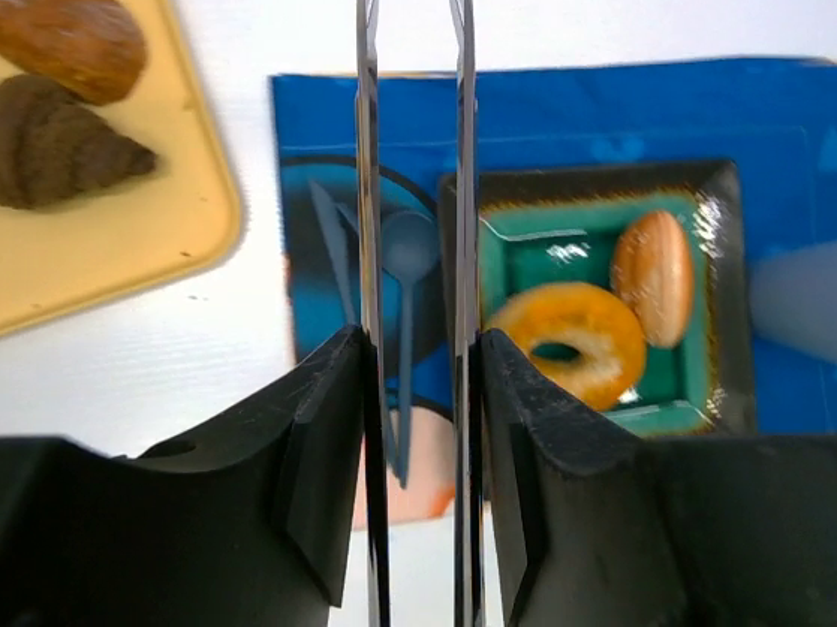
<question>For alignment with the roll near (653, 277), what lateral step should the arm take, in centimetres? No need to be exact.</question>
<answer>Relative to the jaws, the side-to-side position of the roll near (653, 277) is 13 cm right.</answer>
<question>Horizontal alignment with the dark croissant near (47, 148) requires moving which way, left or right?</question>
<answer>To line up with the dark croissant near (47, 148), the gripper must shift left.</answer>
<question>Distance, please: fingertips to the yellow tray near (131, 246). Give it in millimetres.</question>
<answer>The yellow tray near (131, 246) is located 270 mm from the end effector's fingertips.</answer>
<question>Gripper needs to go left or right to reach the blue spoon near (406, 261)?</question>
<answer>Relative to my fingers, the blue spoon near (406, 261) is on my left.</answer>
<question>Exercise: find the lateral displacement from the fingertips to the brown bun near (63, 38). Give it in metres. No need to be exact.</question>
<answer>Compared with the fingertips, the brown bun near (63, 38) sits off to the side by 0.20 m left.</answer>
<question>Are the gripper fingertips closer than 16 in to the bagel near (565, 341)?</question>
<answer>yep</answer>
